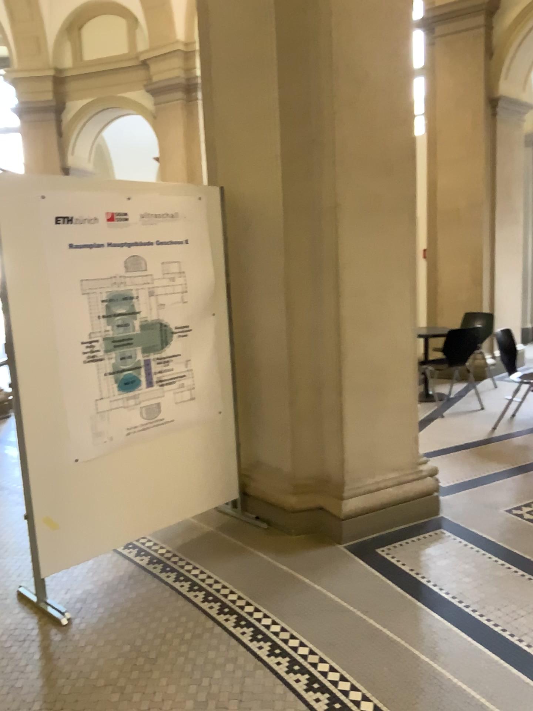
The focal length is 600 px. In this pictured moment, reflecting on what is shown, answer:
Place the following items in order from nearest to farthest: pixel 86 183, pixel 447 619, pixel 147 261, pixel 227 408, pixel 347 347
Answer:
pixel 447 619 < pixel 86 183 < pixel 147 261 < pixel 347 347 < pixel 227 408

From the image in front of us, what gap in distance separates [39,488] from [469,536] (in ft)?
7.23

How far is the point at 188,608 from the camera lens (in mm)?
2664

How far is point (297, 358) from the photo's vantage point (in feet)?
10.9

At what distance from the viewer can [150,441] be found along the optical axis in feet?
10.1

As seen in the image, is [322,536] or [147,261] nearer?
[147,261]

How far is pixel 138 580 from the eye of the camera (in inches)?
114

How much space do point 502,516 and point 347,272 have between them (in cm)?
167

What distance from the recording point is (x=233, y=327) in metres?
3.58

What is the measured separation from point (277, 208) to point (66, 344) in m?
1.28

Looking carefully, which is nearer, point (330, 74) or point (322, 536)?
point (330, 74)

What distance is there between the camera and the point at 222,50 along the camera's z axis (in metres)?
3.27

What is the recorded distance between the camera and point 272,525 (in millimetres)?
3391

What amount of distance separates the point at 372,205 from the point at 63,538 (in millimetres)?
2256

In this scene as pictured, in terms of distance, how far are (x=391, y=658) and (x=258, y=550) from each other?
1025mm

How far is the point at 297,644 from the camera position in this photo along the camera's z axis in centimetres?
238

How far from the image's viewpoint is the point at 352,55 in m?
3.00

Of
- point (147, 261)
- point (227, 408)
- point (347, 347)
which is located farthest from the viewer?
point (227, 408)

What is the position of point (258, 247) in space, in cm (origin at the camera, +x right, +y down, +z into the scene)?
(-5, -59, 333)

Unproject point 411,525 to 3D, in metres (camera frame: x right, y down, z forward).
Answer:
(0.80, 0.96, 3.34)

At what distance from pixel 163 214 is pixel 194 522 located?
1729 millimetres

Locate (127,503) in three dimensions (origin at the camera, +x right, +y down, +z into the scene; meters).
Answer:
(-0.71, 0.76, 3.02)

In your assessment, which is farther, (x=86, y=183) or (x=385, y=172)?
(x=385, y=172)
